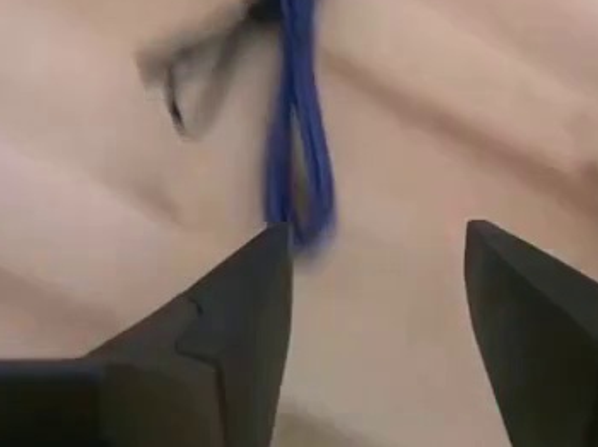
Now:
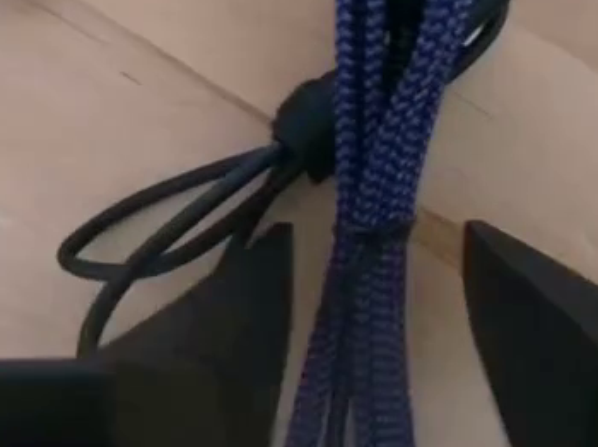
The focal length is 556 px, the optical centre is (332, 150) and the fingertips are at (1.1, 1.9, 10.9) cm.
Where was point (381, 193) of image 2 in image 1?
[297, 15]
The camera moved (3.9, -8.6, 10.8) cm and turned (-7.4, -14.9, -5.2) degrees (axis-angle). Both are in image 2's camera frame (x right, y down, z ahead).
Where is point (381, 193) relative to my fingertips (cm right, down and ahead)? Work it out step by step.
Match in image 1: (297, 15)
Lens distortion: small
Corrected for the turn = (297, 15) rotated by (7.4, 14.9, 5.2) degrees = (461, -64)
Shift in y = -64 - 193 = -257 px
Pixels from centre = -64 - 150 = -214 px
Depth = (focal length · move down - pixels from centre · move ahead) / shift = (556 · (-8.6) - (-214) · 10.8) / (-257) = (-4781.6 - (-2311.2)) / (-257) = -2470.4 / (-257) = 9.6 cm
Right of the camera = (x - centre x) · depth / focal length = (381 - 332) · 9.6 / 556 = 0.8 cm
Down from the camera = (y - centre y) · depth / focal length = (193 - 150) · 9.6 / 556 = 0.7 cm
From the fingertips = (right, down, depth) - fingertips = (0.8, 0.7, 9.6) - (1.1, 1.9, 10.9) = (-0.3, -1.2, -1.3) cm
If I closed now, would that point be between the fingertips? maybe
